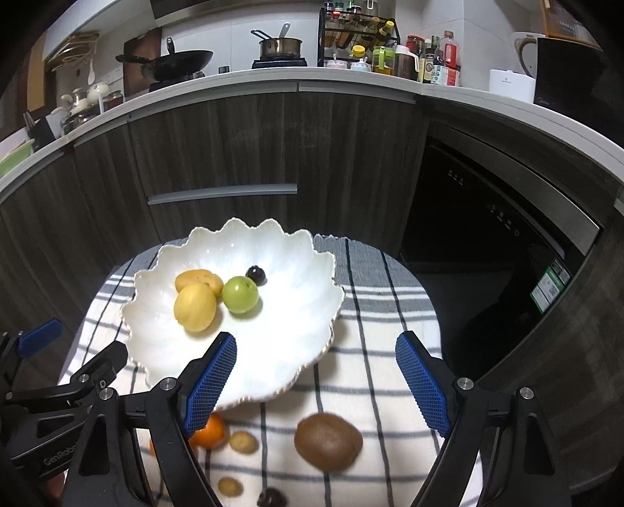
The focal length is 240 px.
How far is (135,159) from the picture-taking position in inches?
24.13

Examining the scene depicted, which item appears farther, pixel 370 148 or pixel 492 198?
pixel 370 148

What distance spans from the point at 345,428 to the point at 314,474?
0.068 m

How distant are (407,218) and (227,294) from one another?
735mm

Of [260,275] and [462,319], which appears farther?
[462,319]

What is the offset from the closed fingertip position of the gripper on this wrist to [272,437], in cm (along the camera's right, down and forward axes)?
(-4.6, 13.8, 7.2)

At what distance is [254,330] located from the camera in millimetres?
293

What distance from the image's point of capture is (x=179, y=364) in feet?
0.793

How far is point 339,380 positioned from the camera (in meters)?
0.254

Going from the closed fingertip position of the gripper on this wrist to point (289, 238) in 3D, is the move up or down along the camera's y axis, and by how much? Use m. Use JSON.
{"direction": "up", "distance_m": 0.080}

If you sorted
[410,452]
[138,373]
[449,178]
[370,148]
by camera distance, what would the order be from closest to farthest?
[410,452], [138,373], [449,178], [370,148]

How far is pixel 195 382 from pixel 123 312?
0.249 metres

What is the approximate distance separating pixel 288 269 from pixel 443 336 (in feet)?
1.683

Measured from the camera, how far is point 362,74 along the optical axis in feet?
1.636

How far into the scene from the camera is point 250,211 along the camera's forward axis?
0.812 metres

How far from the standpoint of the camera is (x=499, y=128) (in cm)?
30.7

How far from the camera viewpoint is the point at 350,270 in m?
0.390

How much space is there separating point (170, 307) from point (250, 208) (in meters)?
0.571

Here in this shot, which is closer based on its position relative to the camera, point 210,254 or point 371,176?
point 210,254

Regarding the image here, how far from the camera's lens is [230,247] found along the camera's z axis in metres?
0.364

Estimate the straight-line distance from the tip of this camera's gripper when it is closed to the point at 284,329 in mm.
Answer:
176

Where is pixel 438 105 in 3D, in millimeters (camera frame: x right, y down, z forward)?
(347, -462, 500)

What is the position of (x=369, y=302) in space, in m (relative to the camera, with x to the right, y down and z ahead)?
(0.078, 0.049, 0.341)

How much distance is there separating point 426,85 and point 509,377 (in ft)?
2.464

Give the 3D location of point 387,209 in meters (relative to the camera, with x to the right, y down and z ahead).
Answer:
(0.262, -0.214, 0.833)

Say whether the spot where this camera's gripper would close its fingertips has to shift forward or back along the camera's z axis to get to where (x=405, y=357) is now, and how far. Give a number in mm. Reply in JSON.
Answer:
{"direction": "back", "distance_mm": 28}

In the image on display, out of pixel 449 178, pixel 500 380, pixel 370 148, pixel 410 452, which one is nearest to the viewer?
pixel 410 452
